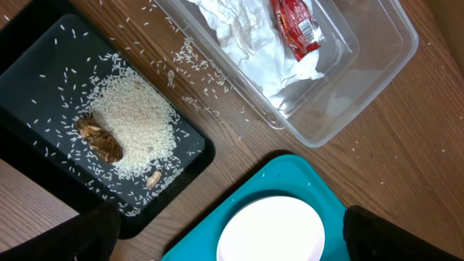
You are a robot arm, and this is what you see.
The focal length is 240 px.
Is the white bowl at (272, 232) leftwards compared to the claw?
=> nope
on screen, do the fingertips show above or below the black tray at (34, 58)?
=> below
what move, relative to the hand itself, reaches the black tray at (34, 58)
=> left by 24.0 centimeters, then up by 2.8 centimeters, then forward by 22.0 centimeters
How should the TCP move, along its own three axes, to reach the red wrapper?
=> right by 8.7 centimeters, then up by 5.9 centimeters, then forward by 27.2 centimeters
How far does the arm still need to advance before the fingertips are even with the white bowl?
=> 21.0 centimeters
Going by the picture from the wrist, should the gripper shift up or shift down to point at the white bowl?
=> down
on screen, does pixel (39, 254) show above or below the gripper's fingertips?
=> below
